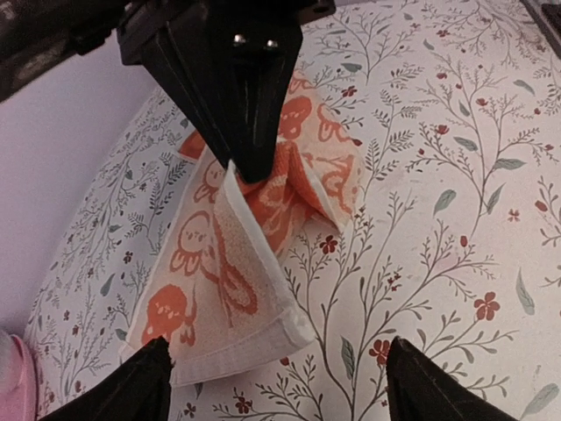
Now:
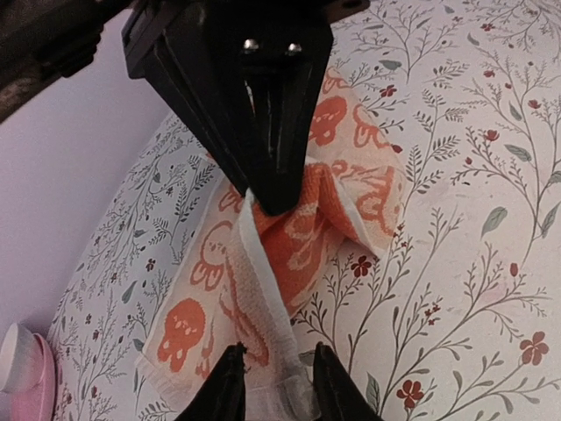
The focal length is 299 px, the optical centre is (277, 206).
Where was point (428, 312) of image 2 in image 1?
[390, 280]
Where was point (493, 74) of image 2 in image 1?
[445, 76]
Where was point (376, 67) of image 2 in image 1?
[338, 70]
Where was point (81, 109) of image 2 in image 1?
[52, 108]
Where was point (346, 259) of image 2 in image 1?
[315, 238]
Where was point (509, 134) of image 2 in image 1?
[458, 128]
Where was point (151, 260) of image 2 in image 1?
[128, 253]
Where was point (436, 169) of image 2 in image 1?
[392, 159]
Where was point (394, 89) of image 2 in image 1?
[355, 89]
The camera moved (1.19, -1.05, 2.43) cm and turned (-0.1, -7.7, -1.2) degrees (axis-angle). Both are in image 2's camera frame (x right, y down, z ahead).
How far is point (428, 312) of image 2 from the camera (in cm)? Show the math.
Same point in image 1: (390, 280)
Lens distortion: too large to triangulate
Depth by eye ~ 15.2 cm
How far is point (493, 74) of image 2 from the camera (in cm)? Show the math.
Same point in image 1: (445, 76)
Lens distortion: too large to triangulate
Depth by eye ~ 20.9 cm
